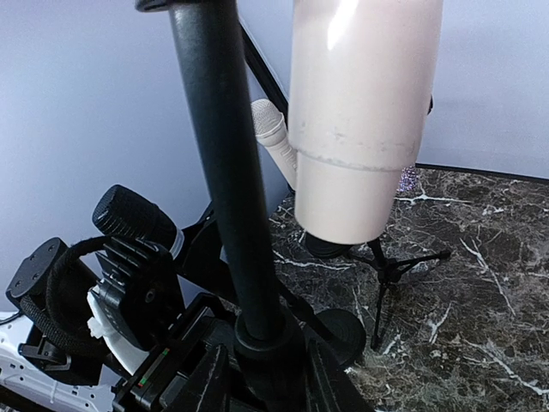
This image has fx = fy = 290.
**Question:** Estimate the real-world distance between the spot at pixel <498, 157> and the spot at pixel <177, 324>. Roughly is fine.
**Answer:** 627 millimeters

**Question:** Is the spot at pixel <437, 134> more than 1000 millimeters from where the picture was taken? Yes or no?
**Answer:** no

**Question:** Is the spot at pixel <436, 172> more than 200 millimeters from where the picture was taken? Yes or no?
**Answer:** yes

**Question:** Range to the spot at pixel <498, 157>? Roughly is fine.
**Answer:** 461 millimeters

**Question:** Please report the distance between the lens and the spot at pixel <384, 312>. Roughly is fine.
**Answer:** 426 millimeters

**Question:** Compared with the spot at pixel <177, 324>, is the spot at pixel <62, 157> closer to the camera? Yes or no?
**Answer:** no

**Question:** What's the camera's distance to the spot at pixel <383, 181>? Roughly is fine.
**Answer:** 61 millimeters

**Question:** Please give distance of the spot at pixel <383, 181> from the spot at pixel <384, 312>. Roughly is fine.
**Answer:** 436 millimeters

